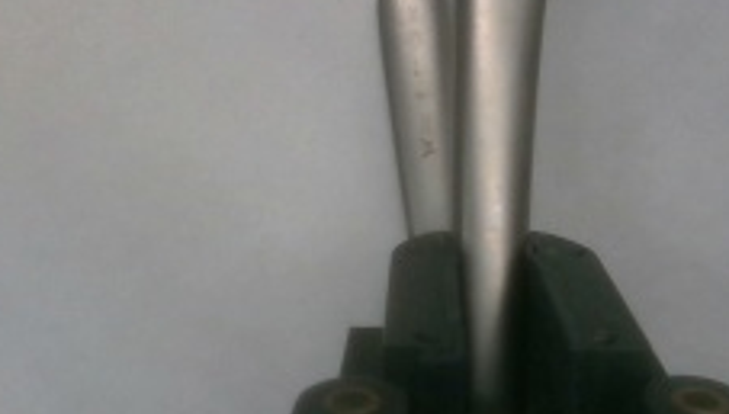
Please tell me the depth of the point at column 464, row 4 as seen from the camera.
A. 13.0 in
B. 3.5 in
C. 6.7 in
B.
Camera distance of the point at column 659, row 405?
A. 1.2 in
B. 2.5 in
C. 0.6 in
B.
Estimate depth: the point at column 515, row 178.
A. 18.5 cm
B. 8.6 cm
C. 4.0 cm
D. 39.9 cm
B.
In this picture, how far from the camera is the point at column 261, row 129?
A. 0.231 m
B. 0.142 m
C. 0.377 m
B.
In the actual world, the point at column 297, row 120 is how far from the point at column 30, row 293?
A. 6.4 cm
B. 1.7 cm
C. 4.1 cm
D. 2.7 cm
A.
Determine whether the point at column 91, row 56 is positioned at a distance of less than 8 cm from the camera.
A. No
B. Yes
A.
